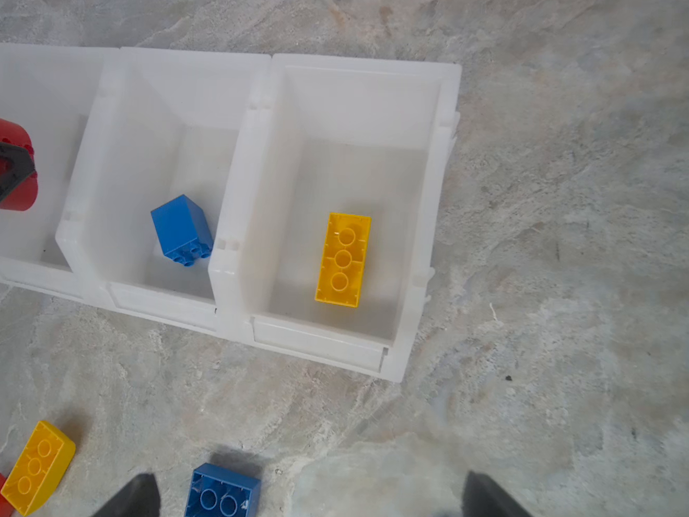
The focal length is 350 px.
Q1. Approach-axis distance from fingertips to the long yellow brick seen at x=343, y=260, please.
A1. ~184 mm

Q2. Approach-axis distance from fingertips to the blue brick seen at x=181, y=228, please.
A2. ~210 mm

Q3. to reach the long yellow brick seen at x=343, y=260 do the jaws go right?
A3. yes

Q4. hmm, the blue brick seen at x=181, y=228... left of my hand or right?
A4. left

